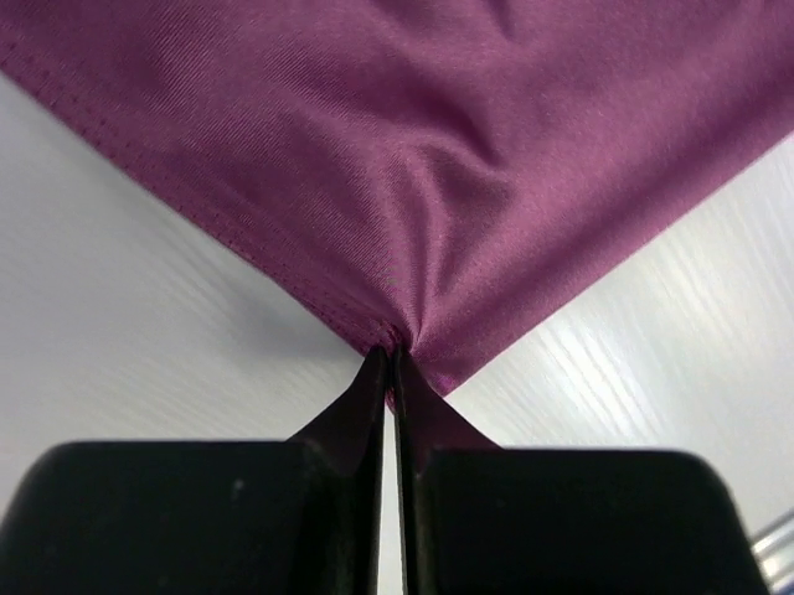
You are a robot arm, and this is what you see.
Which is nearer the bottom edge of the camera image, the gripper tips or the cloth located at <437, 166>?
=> The gripper tips
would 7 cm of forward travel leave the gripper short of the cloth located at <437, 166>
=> No
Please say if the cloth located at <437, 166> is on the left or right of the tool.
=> right
